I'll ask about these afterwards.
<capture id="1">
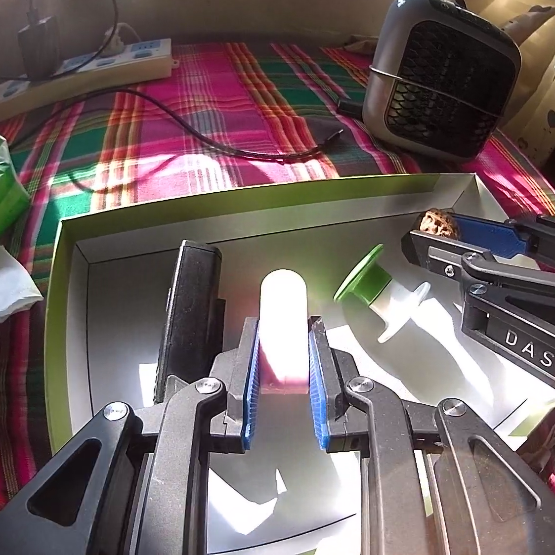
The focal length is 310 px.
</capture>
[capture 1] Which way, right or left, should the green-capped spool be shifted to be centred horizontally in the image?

left

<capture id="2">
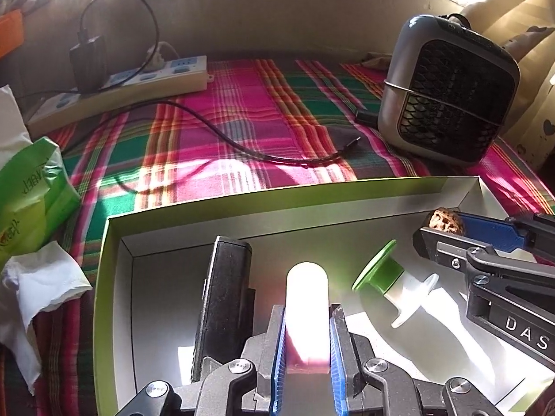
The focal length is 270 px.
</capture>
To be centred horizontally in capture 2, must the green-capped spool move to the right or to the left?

left

